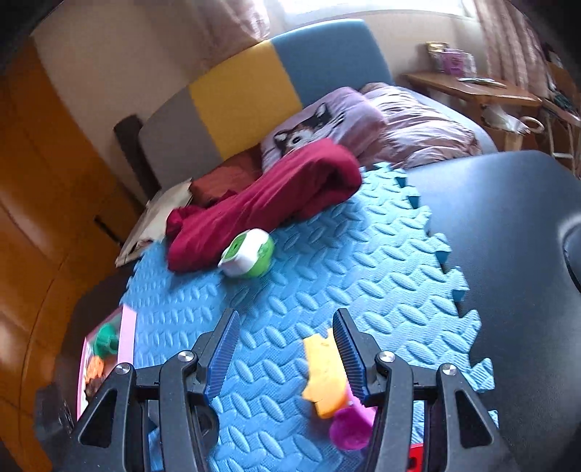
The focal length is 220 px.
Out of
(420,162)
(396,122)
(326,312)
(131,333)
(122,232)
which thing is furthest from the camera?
(122,232)

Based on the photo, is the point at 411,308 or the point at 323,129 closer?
the point at 411,308

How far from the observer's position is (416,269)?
185mm

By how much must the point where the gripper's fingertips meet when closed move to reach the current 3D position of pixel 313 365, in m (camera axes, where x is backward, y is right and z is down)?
(-0.017, 0.019, 0.044)

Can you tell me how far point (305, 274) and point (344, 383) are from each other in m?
0.127

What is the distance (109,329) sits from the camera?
11.45 inches

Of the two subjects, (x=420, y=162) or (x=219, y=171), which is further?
(x=219, y=171)

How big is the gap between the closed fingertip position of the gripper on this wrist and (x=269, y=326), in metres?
0.091

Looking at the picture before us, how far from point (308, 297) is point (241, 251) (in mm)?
81

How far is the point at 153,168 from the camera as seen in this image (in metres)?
0.887

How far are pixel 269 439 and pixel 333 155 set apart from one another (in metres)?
0.281

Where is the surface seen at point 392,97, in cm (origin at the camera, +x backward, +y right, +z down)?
(-42.5, 27.7, -40.4)

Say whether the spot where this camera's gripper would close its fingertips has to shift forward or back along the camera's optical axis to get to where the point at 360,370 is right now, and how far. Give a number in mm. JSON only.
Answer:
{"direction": "back", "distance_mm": 58}

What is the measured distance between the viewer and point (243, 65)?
59.6 centimetres

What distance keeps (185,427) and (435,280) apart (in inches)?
8.23

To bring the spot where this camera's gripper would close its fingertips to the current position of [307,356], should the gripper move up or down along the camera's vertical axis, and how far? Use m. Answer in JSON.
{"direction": "down", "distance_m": 0.040}

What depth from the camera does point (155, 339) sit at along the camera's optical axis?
0.262 m

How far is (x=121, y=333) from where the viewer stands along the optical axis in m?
0.256

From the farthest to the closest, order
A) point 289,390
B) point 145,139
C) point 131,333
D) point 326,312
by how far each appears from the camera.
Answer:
point 145,139 → point 131,333 → point 326,312 → point 289,390

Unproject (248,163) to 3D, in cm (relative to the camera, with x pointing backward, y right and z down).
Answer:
(-72.3, -12.9, -31.2)

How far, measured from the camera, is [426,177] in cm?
27.2

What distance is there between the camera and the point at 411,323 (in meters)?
0.157

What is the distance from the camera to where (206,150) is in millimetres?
812

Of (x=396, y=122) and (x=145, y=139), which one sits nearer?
(x=396, y=122)

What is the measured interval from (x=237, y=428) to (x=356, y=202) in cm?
28.8

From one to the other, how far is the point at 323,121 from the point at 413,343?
22.39 inches

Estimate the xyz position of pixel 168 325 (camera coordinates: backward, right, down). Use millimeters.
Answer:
(-269, -162, 101)
